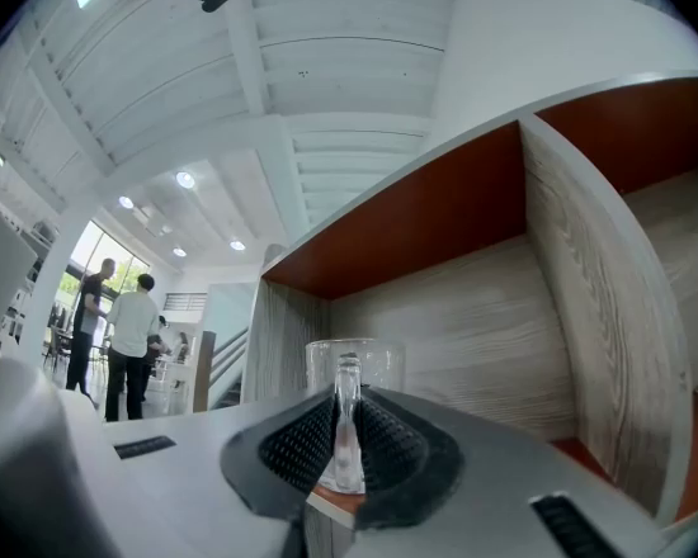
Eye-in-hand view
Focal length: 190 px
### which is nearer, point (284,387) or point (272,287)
point (284,387)

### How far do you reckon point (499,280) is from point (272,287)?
about 273 mm

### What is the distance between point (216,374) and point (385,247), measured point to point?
about 3390 mm

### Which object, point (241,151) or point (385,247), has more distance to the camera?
point (241,151)

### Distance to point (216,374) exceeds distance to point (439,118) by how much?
about 1346 mm

